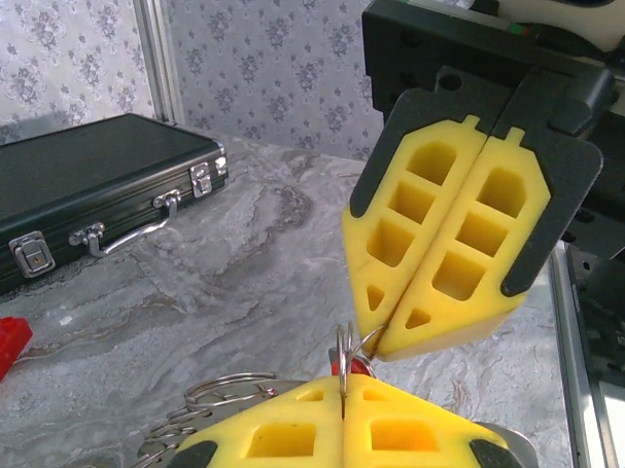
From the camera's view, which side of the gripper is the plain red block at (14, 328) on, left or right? left
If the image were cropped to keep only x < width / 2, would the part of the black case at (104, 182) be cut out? no
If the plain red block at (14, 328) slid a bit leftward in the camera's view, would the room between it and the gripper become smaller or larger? larger
